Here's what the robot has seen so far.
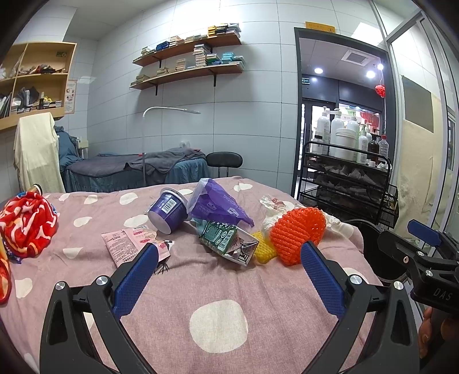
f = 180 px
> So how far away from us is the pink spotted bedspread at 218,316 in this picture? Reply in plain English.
The range from the camera to the pink spotted bedspread at 218,316 is 15.9 cm.
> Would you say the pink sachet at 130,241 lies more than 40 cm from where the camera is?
No.
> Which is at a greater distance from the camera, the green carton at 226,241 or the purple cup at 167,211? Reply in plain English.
In terms of distance to the camera, between the green carton at 226,241 and the purple cup at 167,211 the larger belongs to the purple cup.
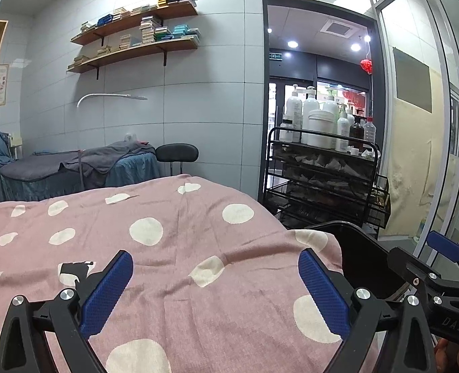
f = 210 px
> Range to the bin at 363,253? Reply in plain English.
From the lens, the bin at 363,253 is about 45.9 cm away.
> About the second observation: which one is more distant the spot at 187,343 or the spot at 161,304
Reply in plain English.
Of the spot at 187,343 and the spot at 161,304, the more distant from the viewpoint is the spot at 161,304.
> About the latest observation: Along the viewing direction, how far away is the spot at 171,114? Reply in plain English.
From where the picture was taken, the spot at 171,114 is about 143.7 cm away.
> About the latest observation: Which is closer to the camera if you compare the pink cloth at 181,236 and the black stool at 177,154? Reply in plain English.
Looking at the pink cloth at 181,236 and the black stool at 177,154, the camera sits closer to the pink cloth.
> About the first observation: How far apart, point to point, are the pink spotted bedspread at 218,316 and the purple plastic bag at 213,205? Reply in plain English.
From the pink spotted bedspread at 218,316 to the purple plastic bag at 213,205 it is 21.1 cm.
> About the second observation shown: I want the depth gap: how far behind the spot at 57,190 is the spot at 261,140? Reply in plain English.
The spot at 261,140 is more remote from the camera than the spot at 57,190 by 52.2 cm.
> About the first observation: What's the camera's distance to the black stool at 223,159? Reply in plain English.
In camera coordinates, the black stool at 223,159 has a depth of 147.1 cm.
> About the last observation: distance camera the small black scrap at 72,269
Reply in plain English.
In camera coordinates, the small black scrap at 72,269 has a depth of 21.1 cm.
